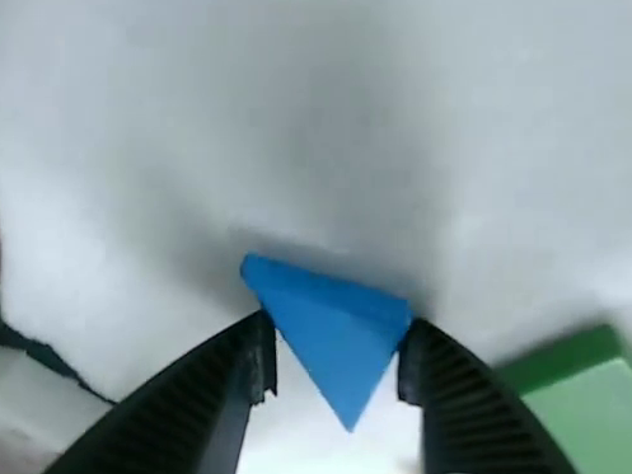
**Question:** I'd like the distance from the camera to the small blue triangle at pixel (329, 339). I need it in cm. Answer in a sentence.
**Answer:** The z-distance from the camera to the small blue triangle at pixel (329, 339) is 12.1 centimeters.

**Question:** Work out how far the green square at pixel (600, 408) is from the camera's viewpoint. I need it in cm. Answer in a sentence.
**Answer:** The distance from the camera to the green square at pixel (600, 408) is 11.7 centimeters.

**Question:** Can you measure the small blue triangle at pixel (329, 339) to the green square at pixel (600, 408)? I need it in cm. Answer in a sentence.
**Answer:** Going straight from the small blue triangle at pixel (329, 339) to the green square at pixel (600, 408) covers 5.6 centimeters.

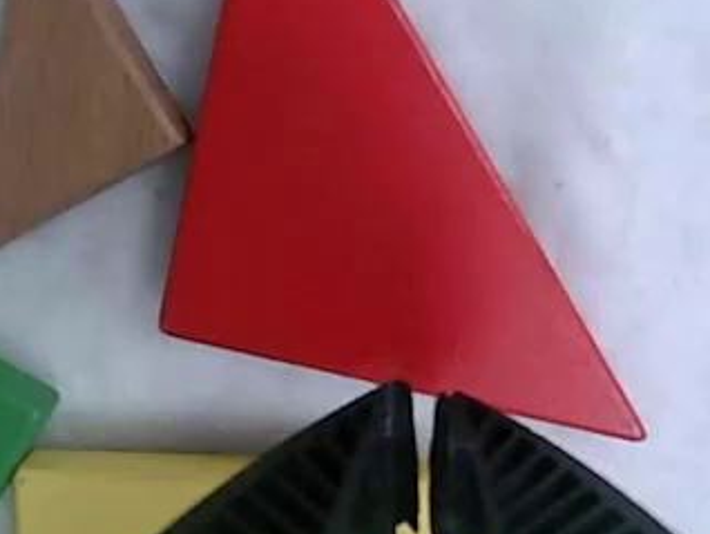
**Question:** I'd like the distance from the camera to the brown triangle at pixel (63, 86). I need it in cm. Answer in a sentence.
**Answer:** The z-distance from the camera to the brown triangle at pixel (63, 86) is 12.6 centimeters.

**Question:** Work out how far the red triangle at pixel (362, 184) is from the camera's viewpoint. I need it in cm. Answer in a sentence.
**Answer:** The distance from the camera to the red triangle at pixel (362, 184) is 12.6 centimeters.

**Question:** Can you measure the brown triangle at pixel (63, 86) to the red triangle at pixel (362, 184)? I need it in cm. Answer in a sentence.
**Answer:** Going straight from the brown triangle at pixel (63, 86) to the red triangle at pixel (362, 184) covers 3.7 centimeters.

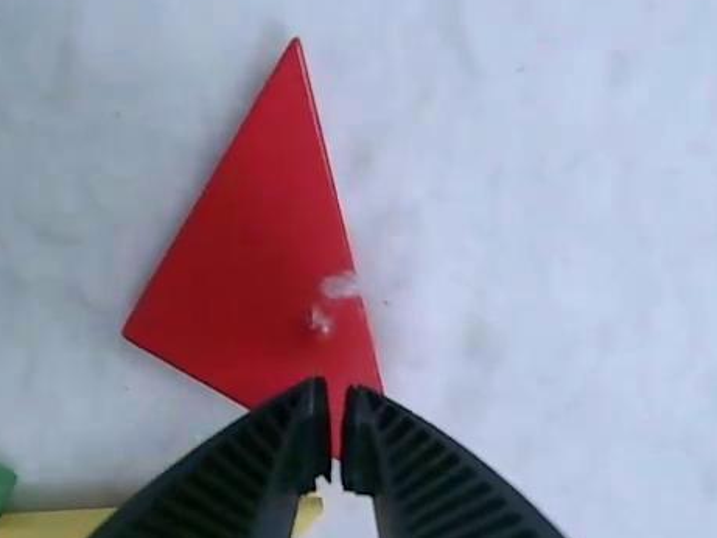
**Question:** I'd like the distance from the camera to the red triangle at pixel (255, 258). I need it in cm. Answer in a sentence.
**Answer:** The z-distance from the camera to the red triangle at pixel (255, 258) is 13.8 centimeters.

**Question:** Work out how far the spot at pixel (260, 310) is from the camera's viewpoint. I need it in cm. Answer in a sentence.
**Answer:** The distance from the camera to the spot at pixel (260, 310) is 13.9 centimeters.

**Question:** Can you measure the red triangle at pixel (255, 258) to the spot at pixel (58, 255)? I need it in cm. Answer in a sentence.
**Answer:** Going straight from the red triangle at pixel (255, 258) to the spot at pixel (58, 255) covers 4.0 centimeters.

